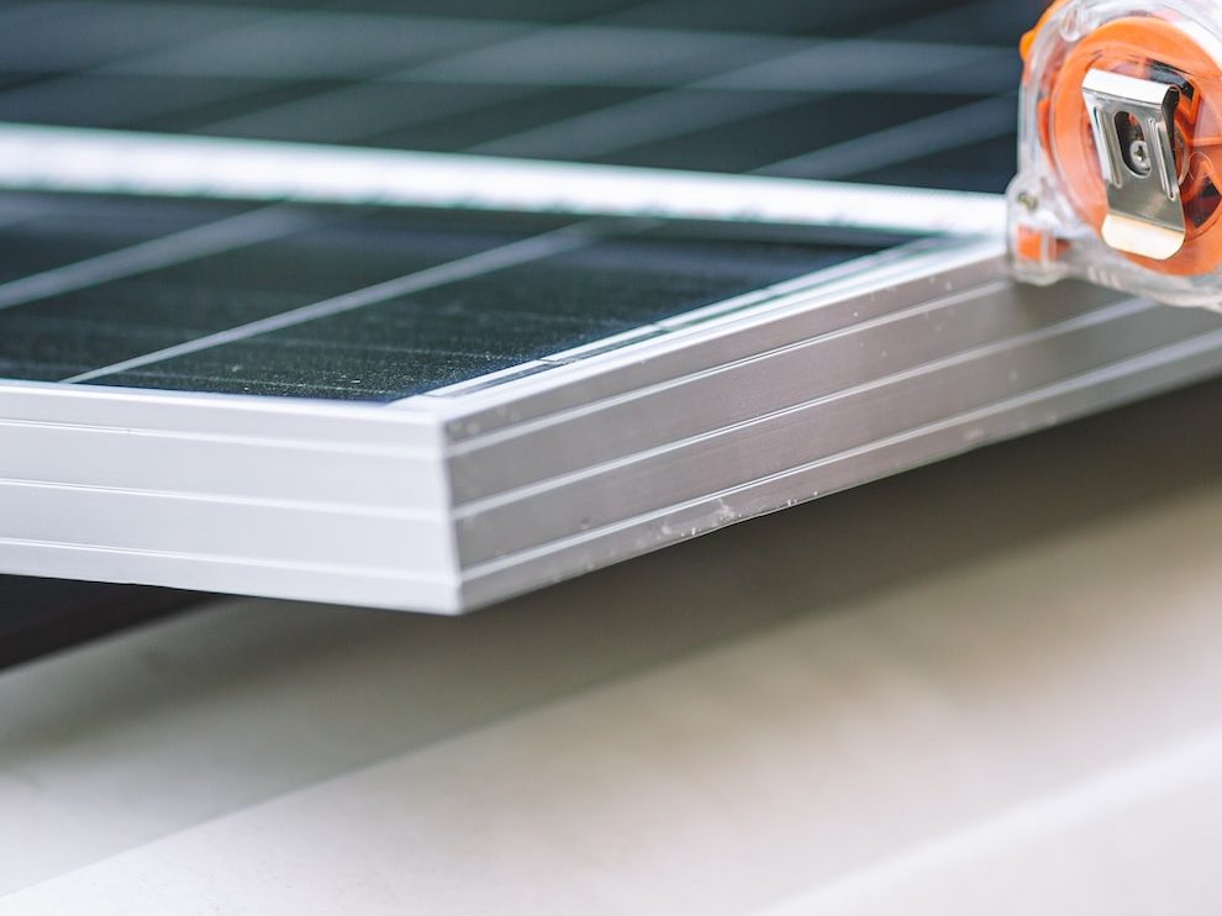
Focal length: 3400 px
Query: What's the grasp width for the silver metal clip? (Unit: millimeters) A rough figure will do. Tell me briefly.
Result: I'd say 15 mm.
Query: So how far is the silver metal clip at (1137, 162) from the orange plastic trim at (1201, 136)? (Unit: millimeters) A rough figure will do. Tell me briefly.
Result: They're about 21 mm apart.
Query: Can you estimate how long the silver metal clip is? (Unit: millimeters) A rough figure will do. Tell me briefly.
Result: It's 37 mm long.
